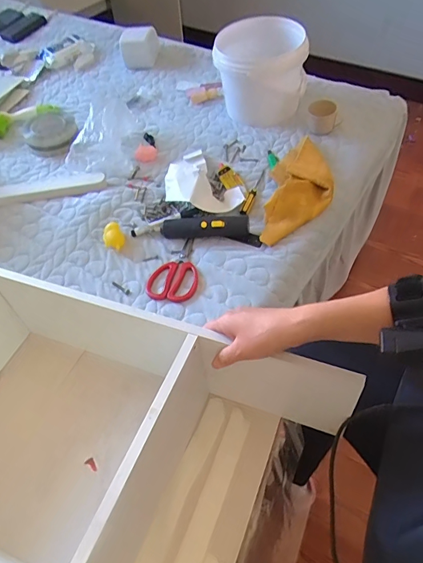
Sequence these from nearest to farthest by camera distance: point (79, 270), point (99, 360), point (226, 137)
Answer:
point (99, 360), point (79, 270), point (226, 137)

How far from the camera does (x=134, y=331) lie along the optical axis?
2.052 ft

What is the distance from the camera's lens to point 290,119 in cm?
91.2

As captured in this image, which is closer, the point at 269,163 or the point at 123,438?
the point at 123,438

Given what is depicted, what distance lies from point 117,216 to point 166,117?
1.107 feet

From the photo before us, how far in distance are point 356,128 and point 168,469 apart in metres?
0.740

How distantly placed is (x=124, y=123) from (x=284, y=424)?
75.9 centimetres

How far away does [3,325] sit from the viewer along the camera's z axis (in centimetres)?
65.4

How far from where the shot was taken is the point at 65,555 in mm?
438

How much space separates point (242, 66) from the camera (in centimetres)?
84.0

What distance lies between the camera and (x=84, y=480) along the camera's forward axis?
1.646ft

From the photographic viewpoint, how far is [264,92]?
87.3 cm

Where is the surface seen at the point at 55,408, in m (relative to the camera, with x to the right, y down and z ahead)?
(-0.219, 0.179, 0.585)

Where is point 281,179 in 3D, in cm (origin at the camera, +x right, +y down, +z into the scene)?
(13.7, -19.9, 81.2)

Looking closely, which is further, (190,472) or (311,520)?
(311,520)

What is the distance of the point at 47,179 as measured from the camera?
0.917 m

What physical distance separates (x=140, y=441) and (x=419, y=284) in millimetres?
295

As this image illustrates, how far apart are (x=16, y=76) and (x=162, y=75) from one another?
0.417m

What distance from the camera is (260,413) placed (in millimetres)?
543

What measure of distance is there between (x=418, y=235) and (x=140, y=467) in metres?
1.147

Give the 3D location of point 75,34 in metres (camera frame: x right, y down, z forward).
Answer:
(-0.409, -0.747, 1.292)

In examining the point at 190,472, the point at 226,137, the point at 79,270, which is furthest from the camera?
the point at 226,137

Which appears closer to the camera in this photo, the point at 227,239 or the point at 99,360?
the point at 99,360
